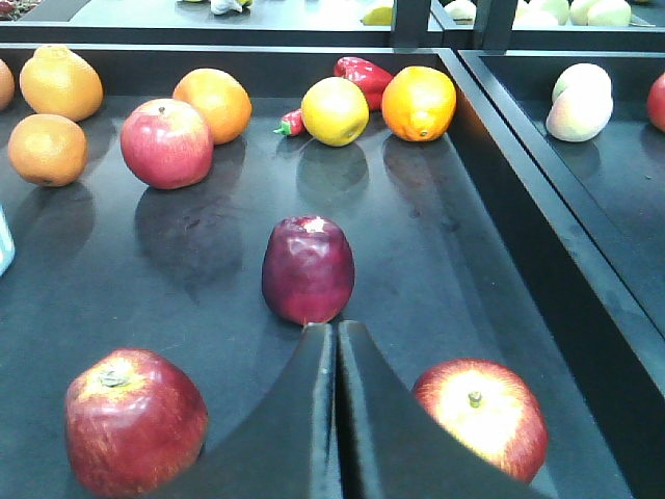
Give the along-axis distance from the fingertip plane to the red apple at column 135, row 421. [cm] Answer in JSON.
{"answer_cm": 11.5}
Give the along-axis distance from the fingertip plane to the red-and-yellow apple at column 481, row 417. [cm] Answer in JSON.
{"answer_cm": 11.9}
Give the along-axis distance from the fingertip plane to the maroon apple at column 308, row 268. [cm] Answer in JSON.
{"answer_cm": 24.1}
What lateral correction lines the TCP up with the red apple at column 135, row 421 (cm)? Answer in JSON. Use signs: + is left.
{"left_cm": 10.0}
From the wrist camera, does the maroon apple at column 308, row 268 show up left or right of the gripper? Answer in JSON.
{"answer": "left"}
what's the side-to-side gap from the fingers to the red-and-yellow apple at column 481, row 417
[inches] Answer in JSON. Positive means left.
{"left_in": -3.2}
